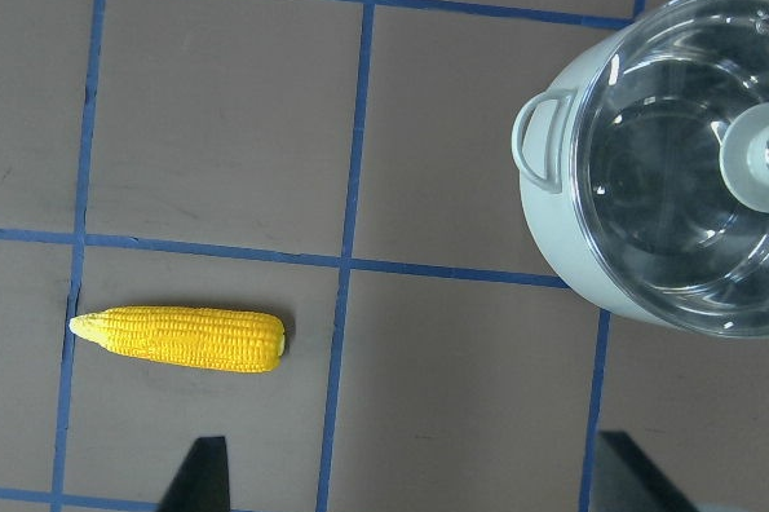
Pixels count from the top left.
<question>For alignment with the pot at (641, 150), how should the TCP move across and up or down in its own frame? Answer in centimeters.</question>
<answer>Right: 22.1 centimeters; up: 9.0 centimeters</answer>
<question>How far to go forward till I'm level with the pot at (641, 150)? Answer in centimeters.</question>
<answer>34.5 centimeters</answer>
